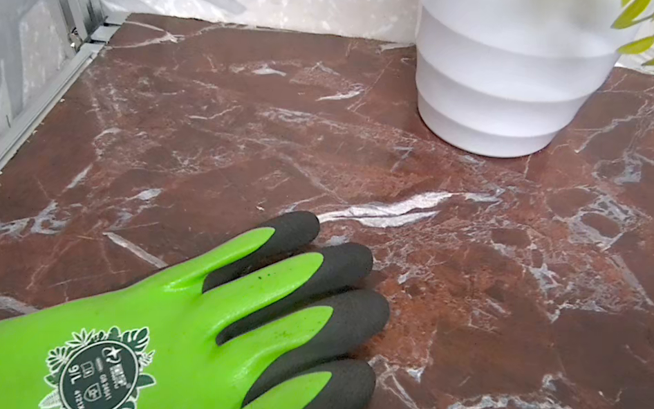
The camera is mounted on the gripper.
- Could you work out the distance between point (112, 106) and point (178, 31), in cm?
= 10.4
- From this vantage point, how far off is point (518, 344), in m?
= 0.206
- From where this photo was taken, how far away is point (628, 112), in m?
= 0.349
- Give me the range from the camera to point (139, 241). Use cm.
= 23.1
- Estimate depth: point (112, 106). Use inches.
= 12.2
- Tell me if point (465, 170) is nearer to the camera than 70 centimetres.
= yes
